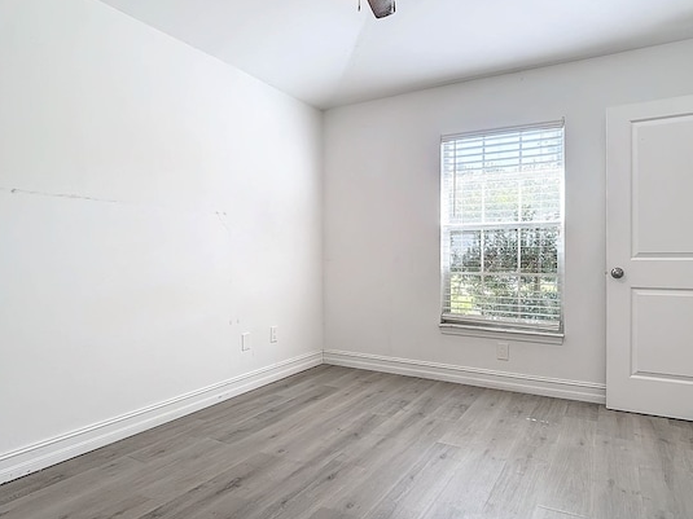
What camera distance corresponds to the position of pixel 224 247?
11.1 feet

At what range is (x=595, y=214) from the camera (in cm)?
332

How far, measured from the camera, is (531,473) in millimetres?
2305

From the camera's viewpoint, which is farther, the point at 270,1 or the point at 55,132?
the point at 270,1

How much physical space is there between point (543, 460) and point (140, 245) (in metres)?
2.55

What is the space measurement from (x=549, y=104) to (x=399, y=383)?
2.47 m

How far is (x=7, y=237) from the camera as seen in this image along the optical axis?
2.18 metres

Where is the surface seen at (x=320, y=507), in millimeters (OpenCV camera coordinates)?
(-110, 1043, 1990)

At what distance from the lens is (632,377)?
3.14 meters

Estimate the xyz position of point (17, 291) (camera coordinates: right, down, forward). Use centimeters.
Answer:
(-158, 15, 222)

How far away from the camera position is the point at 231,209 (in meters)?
3.44

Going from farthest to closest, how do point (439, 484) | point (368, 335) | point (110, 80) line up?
point (368, 335) > point (110, 80) > point (439, 484)

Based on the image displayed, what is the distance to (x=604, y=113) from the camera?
3.29 metres

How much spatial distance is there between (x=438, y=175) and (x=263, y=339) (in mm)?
1995

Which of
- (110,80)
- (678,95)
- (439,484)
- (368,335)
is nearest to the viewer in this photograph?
(439,484)

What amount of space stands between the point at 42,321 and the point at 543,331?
10.6ft

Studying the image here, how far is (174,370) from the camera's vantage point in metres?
3.03

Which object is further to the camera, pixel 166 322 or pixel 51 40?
pixel 166 322

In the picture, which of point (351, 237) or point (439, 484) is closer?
point (439, 484)

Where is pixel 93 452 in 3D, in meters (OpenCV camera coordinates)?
(-1.36, 1.04, 2.53)

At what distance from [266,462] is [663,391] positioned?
255cm

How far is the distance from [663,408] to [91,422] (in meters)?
3.48

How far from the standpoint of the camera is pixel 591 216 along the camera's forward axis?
3.34 metres
